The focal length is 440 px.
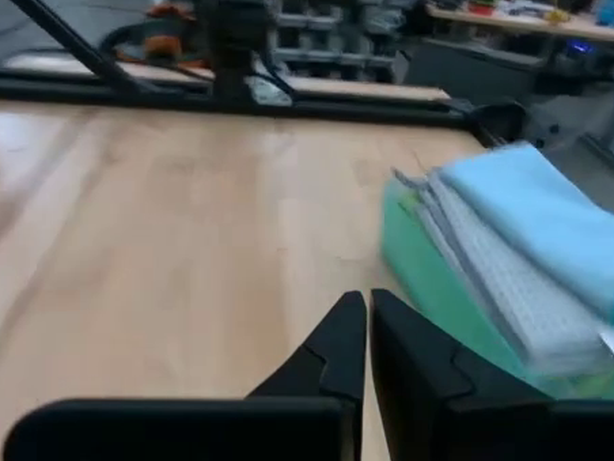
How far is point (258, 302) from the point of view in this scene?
343mm

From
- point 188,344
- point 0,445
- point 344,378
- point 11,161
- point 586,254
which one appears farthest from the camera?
point 11,161

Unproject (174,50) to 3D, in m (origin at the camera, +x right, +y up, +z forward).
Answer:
(-0.640, 0.867, 2.138)

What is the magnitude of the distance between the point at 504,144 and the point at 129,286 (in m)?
0.511

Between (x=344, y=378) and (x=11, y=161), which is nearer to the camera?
(x=344, y=378)

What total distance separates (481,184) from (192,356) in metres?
0.247

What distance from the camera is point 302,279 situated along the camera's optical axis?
1.210 feet

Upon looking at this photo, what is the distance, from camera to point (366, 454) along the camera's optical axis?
255mm

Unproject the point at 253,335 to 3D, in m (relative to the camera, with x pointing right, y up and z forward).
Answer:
(-0.039, -0.075, 0.317)

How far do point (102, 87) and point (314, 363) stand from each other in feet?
2.103

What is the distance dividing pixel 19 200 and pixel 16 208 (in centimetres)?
1.3

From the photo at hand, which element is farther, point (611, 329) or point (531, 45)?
point (531, 45)

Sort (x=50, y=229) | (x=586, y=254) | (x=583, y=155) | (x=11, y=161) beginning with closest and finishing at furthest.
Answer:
(x=586, y=254)
(x=50, y=229)
(x=11, y=161)
(x=583, y=155)

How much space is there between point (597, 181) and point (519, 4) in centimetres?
103.2

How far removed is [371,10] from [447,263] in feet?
6.664

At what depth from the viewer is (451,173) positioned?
35.0cm

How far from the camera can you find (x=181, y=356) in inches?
11.69

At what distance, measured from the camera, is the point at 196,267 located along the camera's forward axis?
0.369 meters

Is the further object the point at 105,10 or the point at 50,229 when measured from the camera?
the point at 105,10

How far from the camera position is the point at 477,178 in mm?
339

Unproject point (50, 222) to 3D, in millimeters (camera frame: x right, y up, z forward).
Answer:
(-227, 7, 395)

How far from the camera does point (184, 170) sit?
0.489m

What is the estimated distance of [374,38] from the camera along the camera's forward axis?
7.058 feet
